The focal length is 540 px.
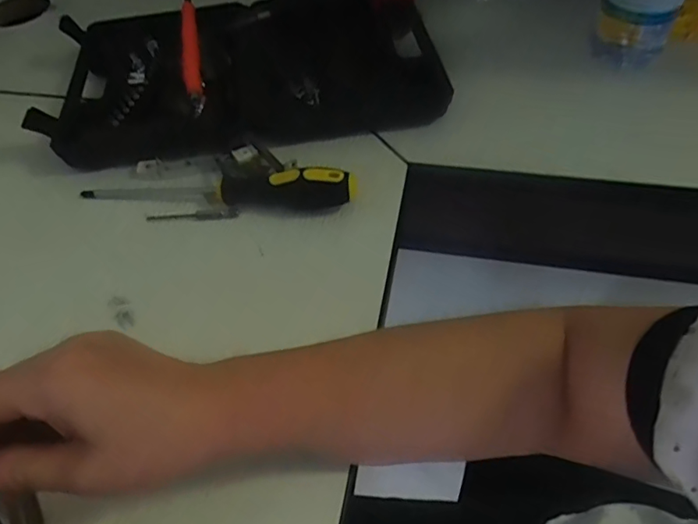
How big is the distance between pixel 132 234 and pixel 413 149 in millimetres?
237

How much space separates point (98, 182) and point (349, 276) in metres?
0.226

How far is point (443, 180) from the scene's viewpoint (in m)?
0.450

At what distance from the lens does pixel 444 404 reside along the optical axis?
0.289m

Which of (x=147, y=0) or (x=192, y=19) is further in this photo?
(x=147, y=0)

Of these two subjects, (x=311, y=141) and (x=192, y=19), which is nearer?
(x=311, y=141)

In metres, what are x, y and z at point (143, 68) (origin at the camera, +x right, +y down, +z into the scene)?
(-0.205, -0.193, 0.526)

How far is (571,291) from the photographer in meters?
0.567

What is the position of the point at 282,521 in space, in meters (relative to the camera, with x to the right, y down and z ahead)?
(-0.035, 0.137, 0.286)

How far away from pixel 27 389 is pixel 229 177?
0.248 meters

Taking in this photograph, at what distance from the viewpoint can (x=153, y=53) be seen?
0.529 meters

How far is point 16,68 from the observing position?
0.552m

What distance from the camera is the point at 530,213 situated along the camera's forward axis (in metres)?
0.473

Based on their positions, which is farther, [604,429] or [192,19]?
[192,19]

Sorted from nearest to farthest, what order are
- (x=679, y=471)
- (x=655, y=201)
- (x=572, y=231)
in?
(x=679, y=471) < (x=655, y=201) < (x=572, y=231)

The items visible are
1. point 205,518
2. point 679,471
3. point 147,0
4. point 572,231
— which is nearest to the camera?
point 679,471

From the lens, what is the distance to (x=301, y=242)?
0.403 metres

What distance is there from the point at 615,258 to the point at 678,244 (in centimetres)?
5.2

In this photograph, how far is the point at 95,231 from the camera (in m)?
0.411

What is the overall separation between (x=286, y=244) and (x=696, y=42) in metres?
0.419

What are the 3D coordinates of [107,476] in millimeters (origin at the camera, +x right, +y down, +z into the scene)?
(-99, 88, 216)

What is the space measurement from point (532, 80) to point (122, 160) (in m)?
0.384

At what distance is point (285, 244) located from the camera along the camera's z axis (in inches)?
15.86
